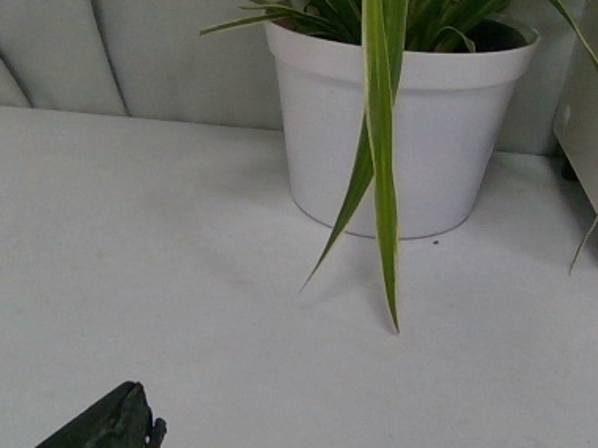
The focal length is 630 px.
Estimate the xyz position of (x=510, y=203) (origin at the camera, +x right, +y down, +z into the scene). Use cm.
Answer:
(16.4, -1.6, 48.1)

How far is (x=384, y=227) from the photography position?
0.297 metres

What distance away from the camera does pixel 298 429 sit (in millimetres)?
272

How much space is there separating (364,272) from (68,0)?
35.1 centimetres

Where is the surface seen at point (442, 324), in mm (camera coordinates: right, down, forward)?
(81, 56, 343)

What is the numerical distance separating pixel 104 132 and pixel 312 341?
333mm

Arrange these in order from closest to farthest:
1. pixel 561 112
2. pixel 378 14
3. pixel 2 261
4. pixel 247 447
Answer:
1. pixel 247 447
2. pixel 378 14
3. pixel 2 261
4. pixel 561 112

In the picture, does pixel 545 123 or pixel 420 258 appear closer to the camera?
pixel 420 258

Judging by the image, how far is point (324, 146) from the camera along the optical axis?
1.308 ft

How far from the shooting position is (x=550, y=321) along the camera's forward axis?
0.350 metres

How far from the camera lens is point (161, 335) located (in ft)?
1.082

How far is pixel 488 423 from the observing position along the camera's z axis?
0.277 metres

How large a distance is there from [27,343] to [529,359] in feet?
0.852

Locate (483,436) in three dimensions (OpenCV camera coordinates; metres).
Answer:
(0.083, 0.096, 0.270)

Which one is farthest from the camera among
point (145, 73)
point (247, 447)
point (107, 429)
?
point (145, 73)

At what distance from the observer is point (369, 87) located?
29.2cm

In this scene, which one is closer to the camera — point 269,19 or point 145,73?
point 269,19

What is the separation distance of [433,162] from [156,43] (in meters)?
0.291

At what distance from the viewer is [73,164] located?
51.3cm

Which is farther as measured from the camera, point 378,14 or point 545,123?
point 545,123

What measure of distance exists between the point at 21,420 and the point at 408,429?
0.172m

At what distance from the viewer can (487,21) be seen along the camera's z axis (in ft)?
1.433

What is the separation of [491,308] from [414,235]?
83 millimetres
